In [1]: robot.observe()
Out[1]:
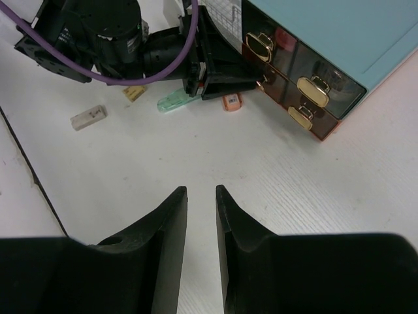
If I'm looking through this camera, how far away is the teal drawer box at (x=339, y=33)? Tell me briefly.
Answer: About 24.6 centimeters from the camera.
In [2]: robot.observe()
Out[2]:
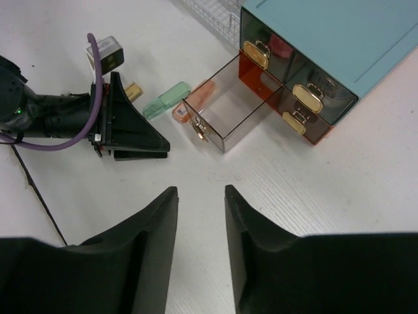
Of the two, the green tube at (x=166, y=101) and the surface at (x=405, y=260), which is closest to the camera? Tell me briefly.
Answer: Going with the surface at (x=405, y=260).
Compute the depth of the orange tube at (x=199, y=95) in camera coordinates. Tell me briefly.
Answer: The depth is 40.8 centimeters.
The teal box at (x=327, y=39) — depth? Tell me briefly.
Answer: Somewhere near 26.3 centimeters.
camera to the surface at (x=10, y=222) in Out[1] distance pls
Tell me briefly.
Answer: I'd estimate 39.3 centimeters.
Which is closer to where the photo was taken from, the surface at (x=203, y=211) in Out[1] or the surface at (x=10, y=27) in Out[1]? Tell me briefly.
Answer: The surface at (x=10, y=27) in Out[1] is closer.
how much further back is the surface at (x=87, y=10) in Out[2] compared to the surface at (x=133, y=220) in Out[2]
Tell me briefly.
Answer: That's about 39.5 centimeters.
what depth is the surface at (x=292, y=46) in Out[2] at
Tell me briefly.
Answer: It's roughly 26.4 centimeters from the lens.
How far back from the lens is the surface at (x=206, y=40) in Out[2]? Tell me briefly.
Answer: About 45.0 centimeters from the camera.
